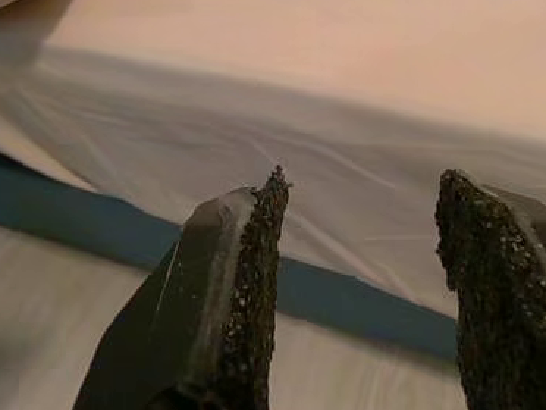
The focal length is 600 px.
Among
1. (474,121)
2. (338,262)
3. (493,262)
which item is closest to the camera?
(493,262)

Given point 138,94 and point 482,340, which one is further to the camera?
point 138,94

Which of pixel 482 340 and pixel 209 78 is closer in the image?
pixel 482 340

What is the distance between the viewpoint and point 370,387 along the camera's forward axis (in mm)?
735

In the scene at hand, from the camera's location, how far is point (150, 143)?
59.1 centimetres

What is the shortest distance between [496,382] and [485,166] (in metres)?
0.393

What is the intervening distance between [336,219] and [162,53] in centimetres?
21.8

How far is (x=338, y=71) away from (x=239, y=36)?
0.334ft

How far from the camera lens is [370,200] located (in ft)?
1.693

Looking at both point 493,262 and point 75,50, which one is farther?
point 75,50

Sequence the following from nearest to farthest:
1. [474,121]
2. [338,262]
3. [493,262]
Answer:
[493,262] < [474,121] < [338,262]

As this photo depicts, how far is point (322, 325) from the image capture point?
783mm

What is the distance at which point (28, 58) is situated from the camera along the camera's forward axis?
0.580 meters

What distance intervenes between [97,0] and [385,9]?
0.287 m

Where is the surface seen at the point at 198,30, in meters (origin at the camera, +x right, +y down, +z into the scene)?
(-0.068, -0.161, 0.545)

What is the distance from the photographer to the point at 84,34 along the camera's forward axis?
56.4 cm

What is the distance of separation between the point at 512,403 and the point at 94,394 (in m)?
0.050

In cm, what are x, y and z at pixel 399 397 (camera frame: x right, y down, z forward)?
(15.1, 22.6, 72.2)

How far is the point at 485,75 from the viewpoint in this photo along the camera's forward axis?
0.466 metres

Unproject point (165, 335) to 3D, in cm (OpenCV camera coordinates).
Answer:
(-1.2, 1.4, 6.7)

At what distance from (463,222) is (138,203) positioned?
1.988 ft

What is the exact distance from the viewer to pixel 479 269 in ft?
0.287

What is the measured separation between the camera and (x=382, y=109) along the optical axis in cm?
46.6
